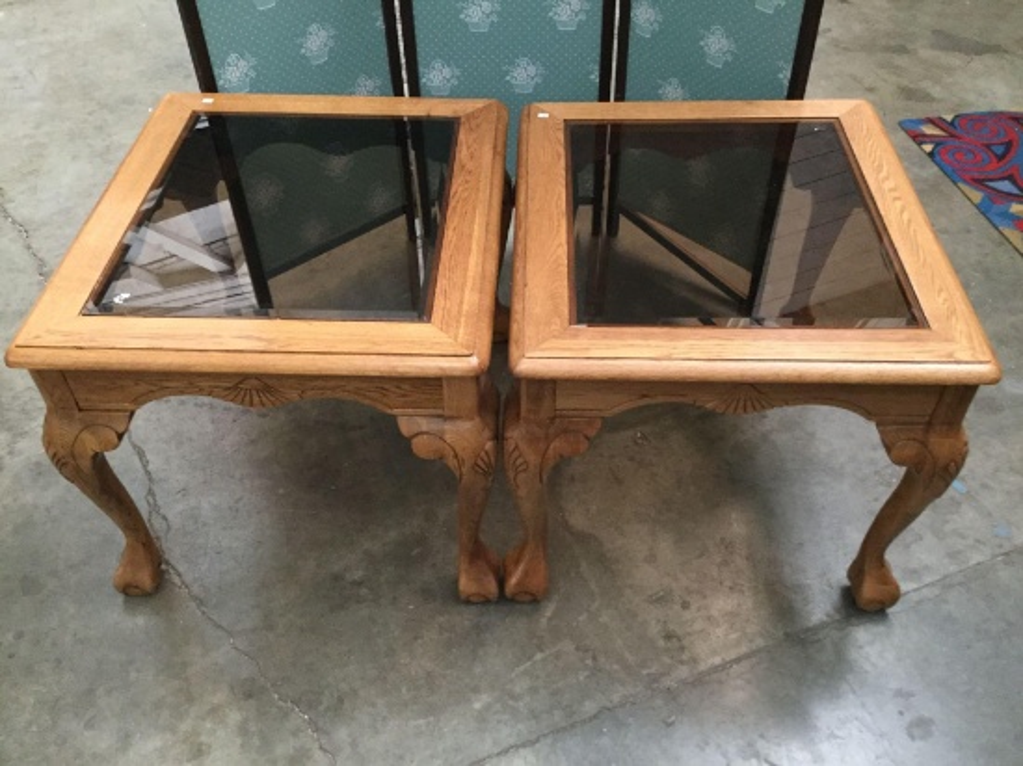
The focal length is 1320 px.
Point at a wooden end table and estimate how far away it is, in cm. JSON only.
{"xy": [731, 294], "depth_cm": 164.2}
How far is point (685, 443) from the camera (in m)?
2.06
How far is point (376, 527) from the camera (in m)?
1.93
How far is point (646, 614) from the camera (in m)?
1.81
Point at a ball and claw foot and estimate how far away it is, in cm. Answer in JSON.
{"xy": [478, 577], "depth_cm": 178.7}
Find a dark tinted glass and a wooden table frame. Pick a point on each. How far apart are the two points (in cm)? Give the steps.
Dark tinted glass: at (291, 220), depth ≈ 179.8 cm
Wooden table frame: at (735, 357), depth ≈ 151.7 cm
Gap across the image ≈ 58.9 cm
Depth gap = 179.8 - 151.7 = 28.1 cm
Distance = sqrt(gap across the image^2 + depth gap^2) = sqrt(58.9^2 + 28.1^2) = 65.3 cm
